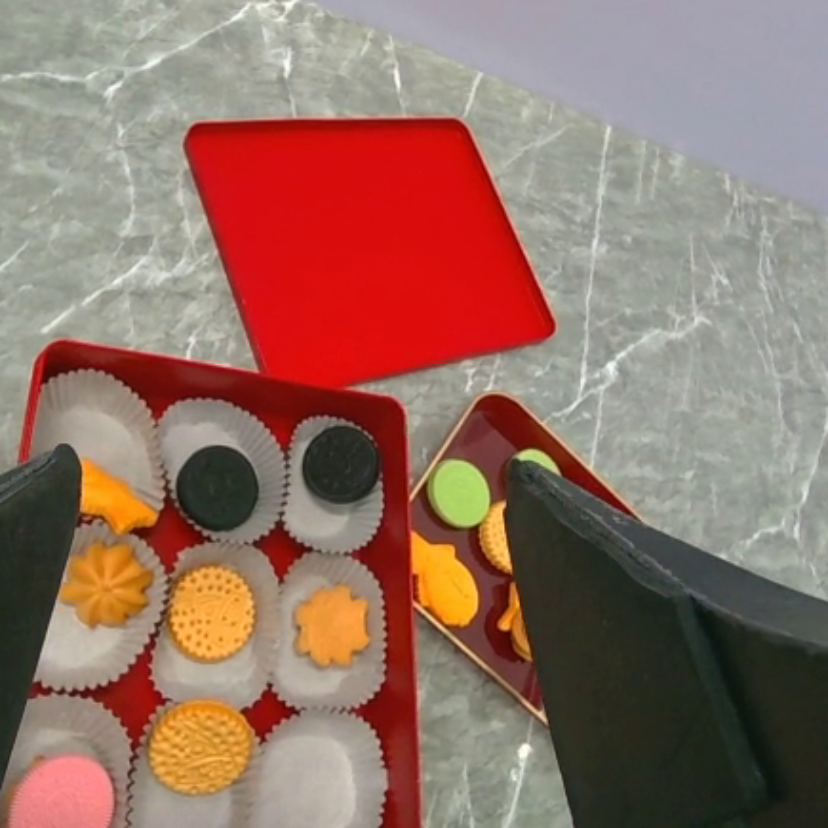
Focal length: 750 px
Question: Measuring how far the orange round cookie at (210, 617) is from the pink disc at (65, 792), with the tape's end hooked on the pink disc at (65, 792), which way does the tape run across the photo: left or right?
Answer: right

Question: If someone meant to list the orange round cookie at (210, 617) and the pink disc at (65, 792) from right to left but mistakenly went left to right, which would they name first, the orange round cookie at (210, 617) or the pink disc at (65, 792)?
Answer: the pink disc

